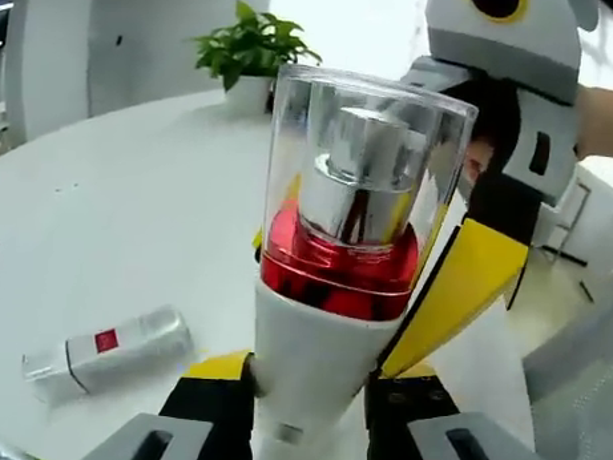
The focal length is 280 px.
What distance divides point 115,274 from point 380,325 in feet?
0.76

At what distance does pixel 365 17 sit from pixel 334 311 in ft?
7.40

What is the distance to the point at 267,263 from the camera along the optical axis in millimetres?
68

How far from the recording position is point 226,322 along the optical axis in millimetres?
189

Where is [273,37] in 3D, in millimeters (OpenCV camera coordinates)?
(-96, -577, 699)

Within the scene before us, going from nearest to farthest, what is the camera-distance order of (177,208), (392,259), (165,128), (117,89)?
(392,259) < (177,208) < (165,128) < (117,89)

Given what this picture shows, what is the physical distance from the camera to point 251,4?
65.92 inches

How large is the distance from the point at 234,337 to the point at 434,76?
197mm

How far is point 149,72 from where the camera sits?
2042 mm

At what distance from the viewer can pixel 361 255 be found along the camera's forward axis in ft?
0.20

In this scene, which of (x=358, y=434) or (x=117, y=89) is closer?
(x=358, y=434)

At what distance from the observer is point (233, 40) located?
0.67 metres

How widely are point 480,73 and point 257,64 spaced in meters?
0.69

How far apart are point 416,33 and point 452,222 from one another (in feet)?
6.46

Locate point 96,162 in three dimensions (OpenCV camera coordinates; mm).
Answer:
(-385, -125, 401)

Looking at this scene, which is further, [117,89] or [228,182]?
[117,89]

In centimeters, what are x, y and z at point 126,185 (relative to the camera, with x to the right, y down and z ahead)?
(-25.6, -6.5, 34.1)

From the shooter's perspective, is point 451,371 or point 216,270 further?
point 216,270

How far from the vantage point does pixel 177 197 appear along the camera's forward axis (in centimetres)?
32.8

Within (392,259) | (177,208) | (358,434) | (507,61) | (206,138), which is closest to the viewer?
(392,259)

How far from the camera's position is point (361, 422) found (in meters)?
0.14

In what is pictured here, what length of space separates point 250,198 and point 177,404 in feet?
0.98

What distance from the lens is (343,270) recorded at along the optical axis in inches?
2.43
